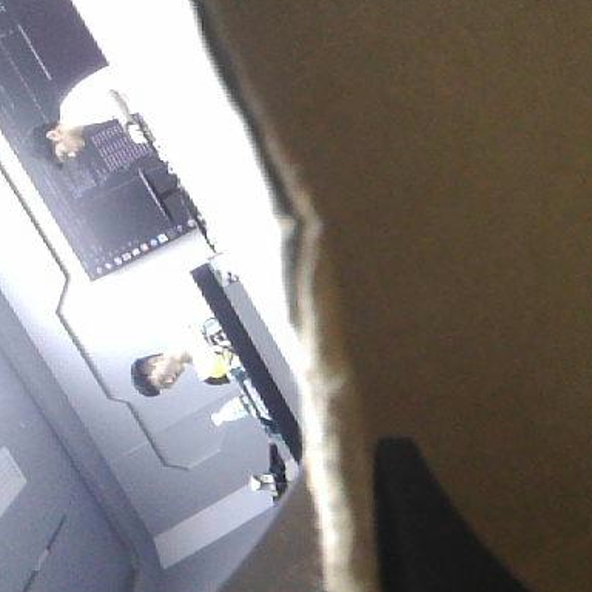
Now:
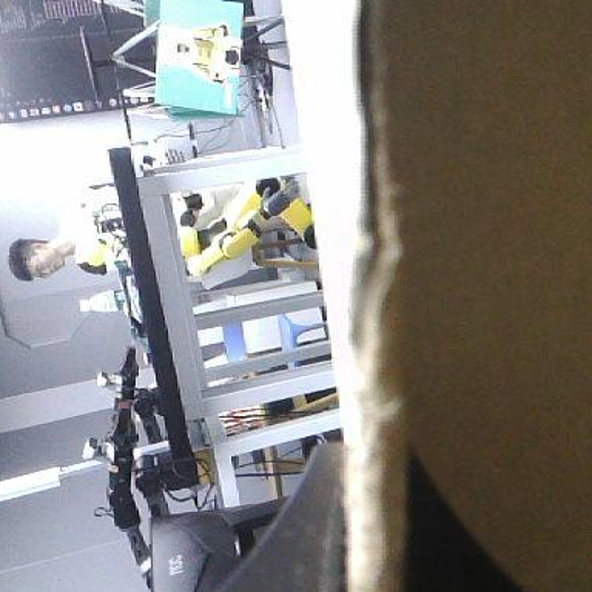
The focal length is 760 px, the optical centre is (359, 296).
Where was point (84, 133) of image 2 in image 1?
[173, 260]
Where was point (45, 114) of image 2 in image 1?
[136, 255]
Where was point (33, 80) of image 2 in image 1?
[116, 229]
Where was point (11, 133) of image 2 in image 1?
[112, 282]
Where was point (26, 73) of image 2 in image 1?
[108, 224]
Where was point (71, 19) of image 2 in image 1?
[132, 163]
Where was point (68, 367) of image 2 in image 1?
[226, 478]
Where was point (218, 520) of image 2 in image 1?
out of view
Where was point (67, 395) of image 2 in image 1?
[232, 505]
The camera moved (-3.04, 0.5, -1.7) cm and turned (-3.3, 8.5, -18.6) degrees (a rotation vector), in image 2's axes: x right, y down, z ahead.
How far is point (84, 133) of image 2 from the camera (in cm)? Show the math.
Same point in image 1: (173, 260)
Lens distortion: small
Without the rotation = (173, 260) rotated by (3.3, -8.5, 18.6) degrees = (78, 134)
Disparity in x = 78 − 84 = -6 px, too small to triangulate
Estimated depth ≈ 407.7 cm
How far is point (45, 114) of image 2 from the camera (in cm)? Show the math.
Same point in image 1: (136, 255)
Lens distortion: small
Without the rotation = (136, 255) rotated by (3.3, -8.5, 18.6) degrees = (41, 116)
Disparity in x = 41 − 45 = -4 px, too small to triangulate
Estimated depth ≈ 404.7 cm
